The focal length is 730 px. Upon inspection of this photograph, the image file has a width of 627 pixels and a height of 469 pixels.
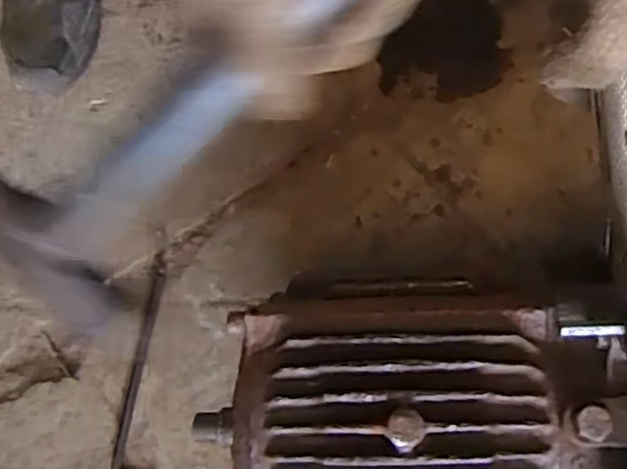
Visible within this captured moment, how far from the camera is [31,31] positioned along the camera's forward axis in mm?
716

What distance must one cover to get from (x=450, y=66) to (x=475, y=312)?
14.35 inches

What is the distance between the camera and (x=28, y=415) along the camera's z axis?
0.656 m

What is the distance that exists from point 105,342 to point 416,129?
1.160 ft

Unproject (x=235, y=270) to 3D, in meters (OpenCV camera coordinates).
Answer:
(-0.071, 0.033, 0.682)

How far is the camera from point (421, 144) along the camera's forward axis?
70.0 centimetres

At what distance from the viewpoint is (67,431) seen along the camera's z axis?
2.115 ft

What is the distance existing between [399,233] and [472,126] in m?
0.134

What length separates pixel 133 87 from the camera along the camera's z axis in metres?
0.753

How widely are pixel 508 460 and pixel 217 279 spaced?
356 millimetres

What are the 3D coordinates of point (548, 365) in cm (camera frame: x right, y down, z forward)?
(14.0, 7.8, 42.5)

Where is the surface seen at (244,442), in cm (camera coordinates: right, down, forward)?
(-4.1, 12.5, 44.1)

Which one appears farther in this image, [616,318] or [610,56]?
[616,318]

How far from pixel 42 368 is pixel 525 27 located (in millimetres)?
573

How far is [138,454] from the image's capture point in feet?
2.098

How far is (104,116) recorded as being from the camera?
2.439ft

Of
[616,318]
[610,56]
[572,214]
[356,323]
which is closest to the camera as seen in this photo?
[610,56]

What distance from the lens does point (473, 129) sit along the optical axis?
705 millimetres

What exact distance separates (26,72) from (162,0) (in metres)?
0.161

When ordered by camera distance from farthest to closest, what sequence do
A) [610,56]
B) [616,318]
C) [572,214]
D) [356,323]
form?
[572,214]
[356,323]
[616,318]
[610,56]

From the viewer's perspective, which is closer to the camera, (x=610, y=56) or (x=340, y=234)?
(x=610, y=56)

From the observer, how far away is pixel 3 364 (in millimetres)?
684
